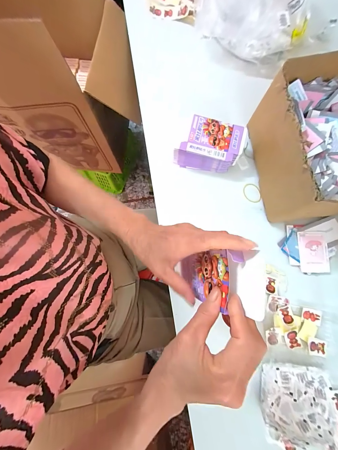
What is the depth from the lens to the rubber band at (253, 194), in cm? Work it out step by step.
Edges: (251, 183), (251, 202)
Actual span across the view ≈ 4.6 cm
Span in pixels = 202 - 183 = 19 px
Focal length ≈ 200 px
Depth = focal length * actual span / span in pixels = 200 * 4.6 / 19 = 48.4 cm
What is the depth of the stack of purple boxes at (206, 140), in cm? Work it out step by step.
Edges: (181, 142), (239, 157)
Actual span across the view ≈ 13.8 cm
Span in pixels = sqrt((239 - 181)^2 + (157 - 142)^2) = 60 px
Depth = focal length * actual span / span in pixels = 200 * 13.8 / 60 = 46.0 cm
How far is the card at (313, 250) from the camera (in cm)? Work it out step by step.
Edges: (312, 231), (312, 273)
Actual span across the view ≈ 9.2 cm
Span in pixels = 273 - 231 = 42 px
Depth = focal length * actual span / span in pixels = 200 * 9.2 / 42 = 43.8 cm
